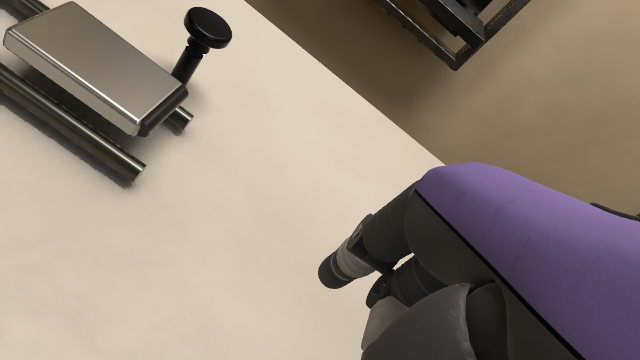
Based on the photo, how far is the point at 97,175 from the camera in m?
0.400

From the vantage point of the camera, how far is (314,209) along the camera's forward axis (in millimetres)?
537

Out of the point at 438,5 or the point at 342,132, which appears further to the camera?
the point at 438,5

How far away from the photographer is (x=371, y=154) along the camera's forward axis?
2.231 feet

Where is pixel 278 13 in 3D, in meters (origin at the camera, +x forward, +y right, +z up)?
(1.834, -0.157, 0.631)

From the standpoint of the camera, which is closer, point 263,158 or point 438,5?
point 263,158

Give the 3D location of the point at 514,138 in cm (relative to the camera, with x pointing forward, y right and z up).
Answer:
(189.0, 75.9, 16.2)

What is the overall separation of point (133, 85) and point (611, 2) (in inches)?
64.86

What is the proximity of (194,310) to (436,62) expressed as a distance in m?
1.602

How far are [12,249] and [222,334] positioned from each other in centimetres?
16.1

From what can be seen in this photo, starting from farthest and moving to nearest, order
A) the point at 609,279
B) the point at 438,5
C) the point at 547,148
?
the point at 547,148 > the point at 438,5 > the point at 609,279

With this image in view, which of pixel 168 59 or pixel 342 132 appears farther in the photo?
pixel 342 132

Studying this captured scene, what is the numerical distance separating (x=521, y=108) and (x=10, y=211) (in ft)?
5.870

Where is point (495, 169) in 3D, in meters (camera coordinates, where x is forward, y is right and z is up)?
(0.117, 0.042, 0.003)

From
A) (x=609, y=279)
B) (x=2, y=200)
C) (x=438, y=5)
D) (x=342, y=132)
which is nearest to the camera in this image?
(x=609, y=279)

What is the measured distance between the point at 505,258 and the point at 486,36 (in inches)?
60.45

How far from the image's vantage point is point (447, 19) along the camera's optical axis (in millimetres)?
1378

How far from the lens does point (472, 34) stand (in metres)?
1.385

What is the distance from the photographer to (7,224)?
1.099 ft

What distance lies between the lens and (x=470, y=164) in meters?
0.124

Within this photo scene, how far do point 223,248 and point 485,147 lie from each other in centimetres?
169.7

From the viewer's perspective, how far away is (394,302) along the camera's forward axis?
0.519 feet

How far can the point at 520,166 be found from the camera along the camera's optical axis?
195.2 centimetres
